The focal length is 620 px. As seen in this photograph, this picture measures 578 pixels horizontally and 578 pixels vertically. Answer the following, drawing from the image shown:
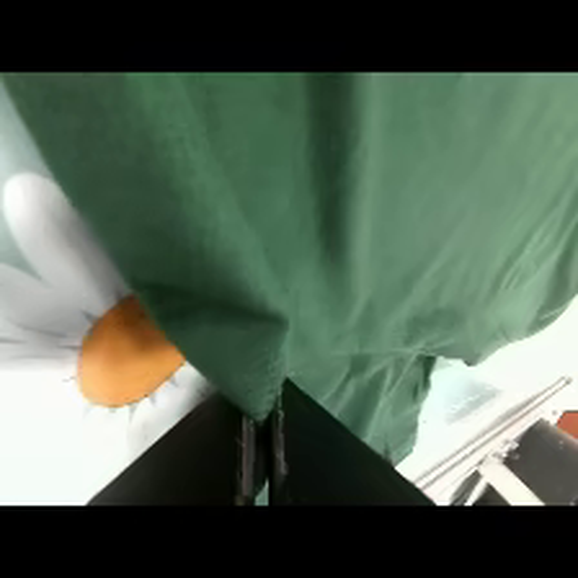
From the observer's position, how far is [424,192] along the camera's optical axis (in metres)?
0.225

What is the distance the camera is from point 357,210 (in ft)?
0.624

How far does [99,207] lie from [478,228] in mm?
193

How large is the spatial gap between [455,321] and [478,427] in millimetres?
232

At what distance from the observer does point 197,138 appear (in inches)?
5.35

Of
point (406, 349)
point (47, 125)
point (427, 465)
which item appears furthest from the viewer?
point (427, 465)

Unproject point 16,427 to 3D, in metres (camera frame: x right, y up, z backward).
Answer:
(-0.058, -0.030, -0.143)

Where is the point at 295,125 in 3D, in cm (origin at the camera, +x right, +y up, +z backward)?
(0.7, 4.5, -15.9)

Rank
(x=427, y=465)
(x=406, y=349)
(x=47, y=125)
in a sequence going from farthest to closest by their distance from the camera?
(x=427, y=465), (x=406, y=349), (x=47, y=125)

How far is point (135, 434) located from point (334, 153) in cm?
9.7

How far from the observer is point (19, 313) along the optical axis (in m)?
0.127

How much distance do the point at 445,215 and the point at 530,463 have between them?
464 millimetres

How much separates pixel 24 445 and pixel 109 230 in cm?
5.7

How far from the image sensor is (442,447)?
1.484 feet

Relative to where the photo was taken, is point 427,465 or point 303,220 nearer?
point 303,220

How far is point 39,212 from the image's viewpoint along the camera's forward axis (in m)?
0.119

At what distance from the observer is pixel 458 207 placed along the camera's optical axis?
249 millimetres

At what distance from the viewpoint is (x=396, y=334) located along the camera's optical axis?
10.50 inches

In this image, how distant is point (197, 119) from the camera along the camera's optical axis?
0.441 feet

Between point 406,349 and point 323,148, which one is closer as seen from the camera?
point 323,148

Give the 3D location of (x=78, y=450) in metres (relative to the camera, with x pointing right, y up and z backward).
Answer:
(-0.050, -0.040, -0.162)

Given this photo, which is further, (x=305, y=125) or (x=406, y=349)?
(x=406, y=349)

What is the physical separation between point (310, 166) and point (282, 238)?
0.074 ft
